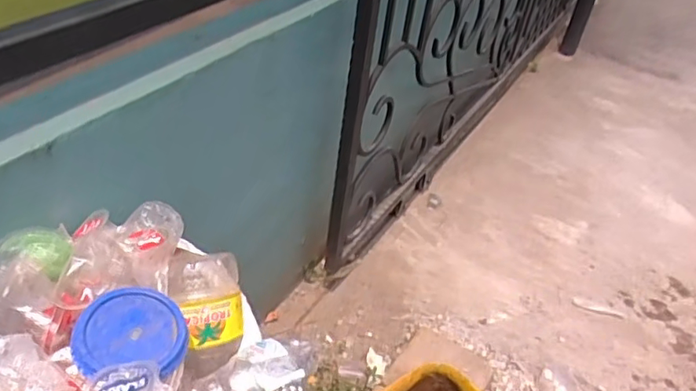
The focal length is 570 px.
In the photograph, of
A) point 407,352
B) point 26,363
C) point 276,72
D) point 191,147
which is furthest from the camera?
point 407,352

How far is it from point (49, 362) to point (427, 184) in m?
1.730

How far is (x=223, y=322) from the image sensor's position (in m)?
0.709

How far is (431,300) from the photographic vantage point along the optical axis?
1.762m

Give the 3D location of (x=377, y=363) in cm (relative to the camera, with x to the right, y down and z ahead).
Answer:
(7.5, 44.0, 151.1)

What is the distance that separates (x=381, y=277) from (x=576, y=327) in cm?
58.1

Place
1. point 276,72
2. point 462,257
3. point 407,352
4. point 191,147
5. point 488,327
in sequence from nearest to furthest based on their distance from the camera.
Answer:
point 276,72
point 191,147
point 407,352
point 488,327
point 462,257

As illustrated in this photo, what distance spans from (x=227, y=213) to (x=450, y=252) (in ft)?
2.744

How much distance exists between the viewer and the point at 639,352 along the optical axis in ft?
5.487

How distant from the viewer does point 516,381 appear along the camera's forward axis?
150.3 centimetres

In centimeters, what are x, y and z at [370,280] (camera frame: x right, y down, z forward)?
(6.7, 26.2, 177.1)

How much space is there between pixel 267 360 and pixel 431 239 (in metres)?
1.390

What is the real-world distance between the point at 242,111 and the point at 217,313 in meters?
0.617

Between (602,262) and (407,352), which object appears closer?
(407,352)

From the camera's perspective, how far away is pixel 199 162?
1.328 meters

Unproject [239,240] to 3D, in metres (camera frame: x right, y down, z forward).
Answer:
(-0.299, 0.124, 1.549)

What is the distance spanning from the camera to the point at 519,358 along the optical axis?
159.2 cm

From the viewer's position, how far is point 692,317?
71.61 inches

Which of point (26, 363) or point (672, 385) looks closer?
point (26, 363)

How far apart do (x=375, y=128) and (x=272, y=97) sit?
406mm

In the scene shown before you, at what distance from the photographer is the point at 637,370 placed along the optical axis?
1.602 m

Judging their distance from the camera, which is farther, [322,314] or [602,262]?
[602,262]

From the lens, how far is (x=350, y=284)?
1749 mm
